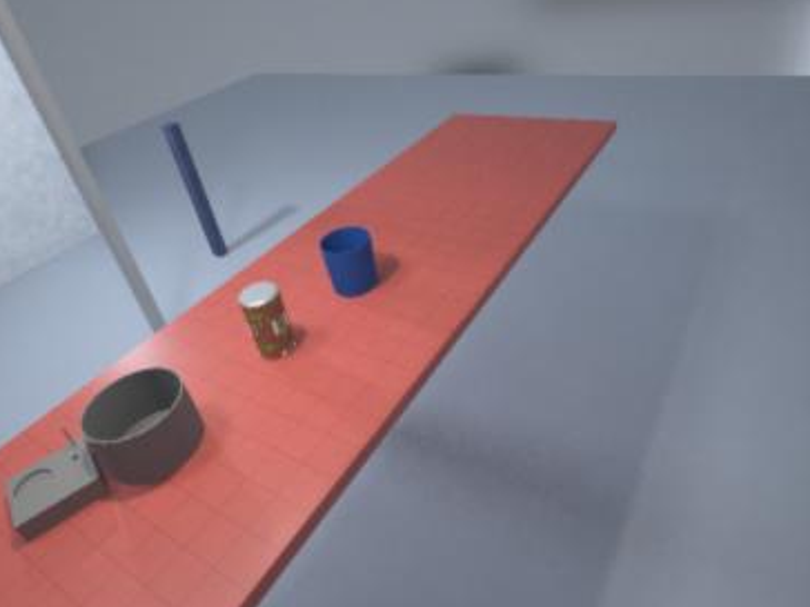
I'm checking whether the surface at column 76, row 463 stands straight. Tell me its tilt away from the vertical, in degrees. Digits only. 89
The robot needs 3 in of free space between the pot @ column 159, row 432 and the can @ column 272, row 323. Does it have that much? Yes.
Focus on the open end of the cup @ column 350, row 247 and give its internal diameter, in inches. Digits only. 4
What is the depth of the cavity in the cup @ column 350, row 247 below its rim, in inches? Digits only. 4
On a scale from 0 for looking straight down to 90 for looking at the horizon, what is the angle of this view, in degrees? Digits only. 54
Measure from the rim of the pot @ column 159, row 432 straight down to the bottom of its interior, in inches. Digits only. 3
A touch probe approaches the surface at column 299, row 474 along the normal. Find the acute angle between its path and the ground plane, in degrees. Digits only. 90
